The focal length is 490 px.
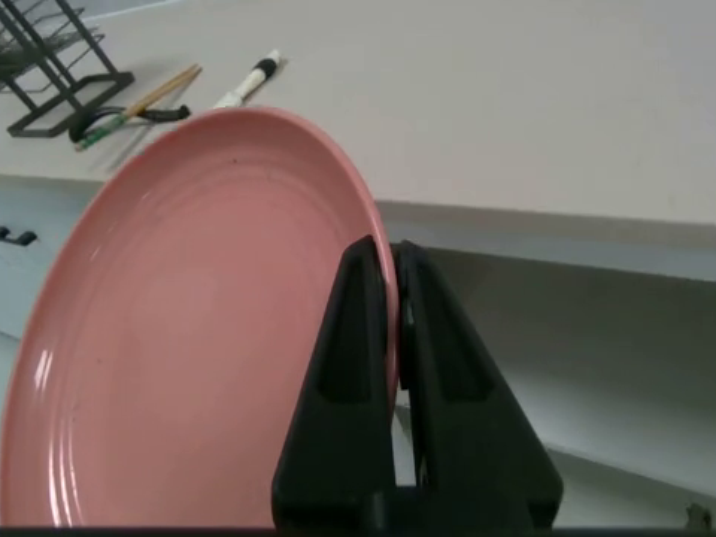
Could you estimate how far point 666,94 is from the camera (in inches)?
12.21

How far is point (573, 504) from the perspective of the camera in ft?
2.38

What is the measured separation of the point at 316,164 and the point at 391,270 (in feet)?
0.16

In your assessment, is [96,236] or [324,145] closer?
[324,145]

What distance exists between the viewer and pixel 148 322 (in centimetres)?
17.2

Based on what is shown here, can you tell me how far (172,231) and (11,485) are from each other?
0.10 m

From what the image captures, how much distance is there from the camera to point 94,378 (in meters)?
0.17

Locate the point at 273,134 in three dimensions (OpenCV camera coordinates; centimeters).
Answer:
(-2.6, -4.1, 15.1)

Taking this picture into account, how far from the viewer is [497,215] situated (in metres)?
0.28

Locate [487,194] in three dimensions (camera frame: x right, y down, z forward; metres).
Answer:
(0.075, -0.043, 0.286)

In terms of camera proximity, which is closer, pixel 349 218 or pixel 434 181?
pixel 349 218

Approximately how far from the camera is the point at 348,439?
73 millimetres

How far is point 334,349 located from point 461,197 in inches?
8.58

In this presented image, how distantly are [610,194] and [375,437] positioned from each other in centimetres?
23.5

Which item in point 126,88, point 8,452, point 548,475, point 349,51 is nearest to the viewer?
point 548,475

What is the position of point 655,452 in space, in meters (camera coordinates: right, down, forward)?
(0.301, 0.186, 0.495)

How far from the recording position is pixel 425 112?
14.79 inches

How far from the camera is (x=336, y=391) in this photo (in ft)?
0.27

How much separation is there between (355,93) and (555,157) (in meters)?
0.21

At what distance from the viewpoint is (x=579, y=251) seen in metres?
0.28

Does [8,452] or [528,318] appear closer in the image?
[8,452]

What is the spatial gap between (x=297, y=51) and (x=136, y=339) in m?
0.48

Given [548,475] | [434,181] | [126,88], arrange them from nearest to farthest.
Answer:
[548,475] < [434,181] < [126,88]
